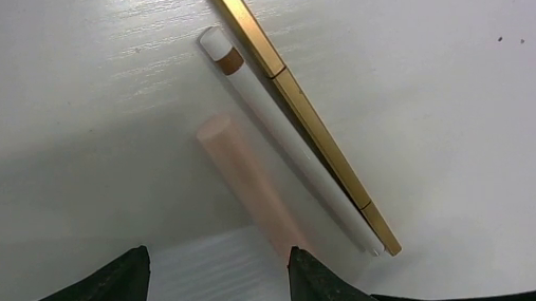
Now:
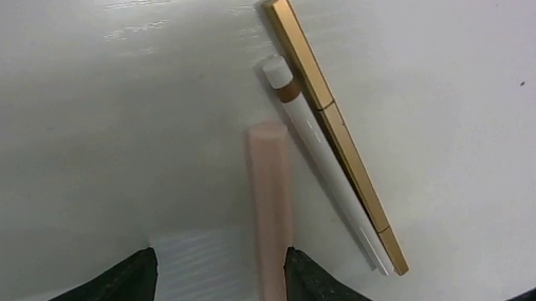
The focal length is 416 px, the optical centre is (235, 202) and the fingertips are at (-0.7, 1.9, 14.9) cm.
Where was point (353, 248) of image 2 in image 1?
[337, 231]
